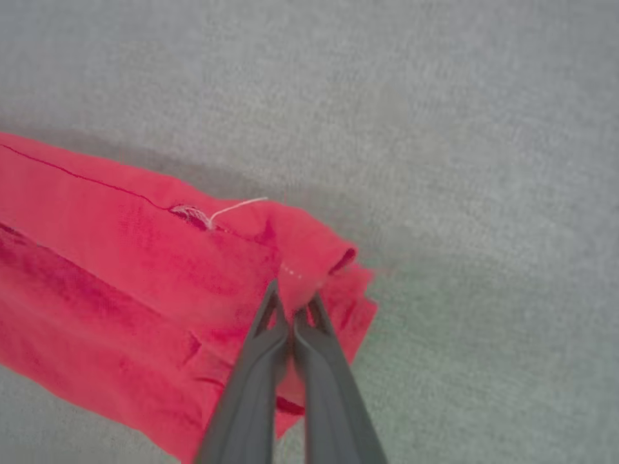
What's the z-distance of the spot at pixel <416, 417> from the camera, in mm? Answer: Approximately 147 mm.
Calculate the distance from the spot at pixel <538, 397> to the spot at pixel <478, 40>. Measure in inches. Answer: Somewhere around 7.0 in.
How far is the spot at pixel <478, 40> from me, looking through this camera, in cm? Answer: I'd estimate 17.4 cm.
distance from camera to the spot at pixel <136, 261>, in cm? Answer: 13.9 cm.
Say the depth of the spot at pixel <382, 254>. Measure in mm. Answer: Maybe 155 mm.
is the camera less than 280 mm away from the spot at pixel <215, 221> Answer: Yes
